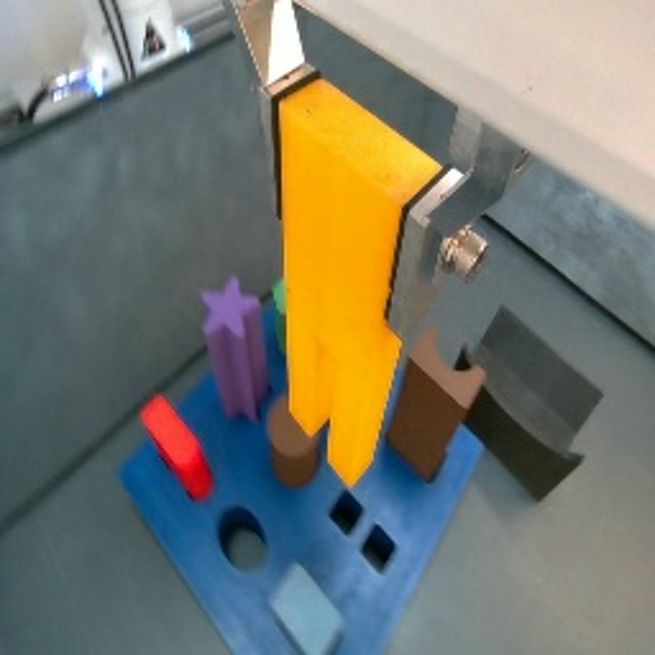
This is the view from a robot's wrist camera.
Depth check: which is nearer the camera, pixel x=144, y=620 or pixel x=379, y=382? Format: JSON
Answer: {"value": "pixel x=379, y=382"}
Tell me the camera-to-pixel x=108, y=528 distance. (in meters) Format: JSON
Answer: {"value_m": 0.367}
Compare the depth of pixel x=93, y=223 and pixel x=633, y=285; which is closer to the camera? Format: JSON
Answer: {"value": "pixel x=93, y=223"}
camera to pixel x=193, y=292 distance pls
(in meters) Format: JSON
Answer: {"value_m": 0.439}
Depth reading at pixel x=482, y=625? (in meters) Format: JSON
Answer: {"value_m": 0.341}
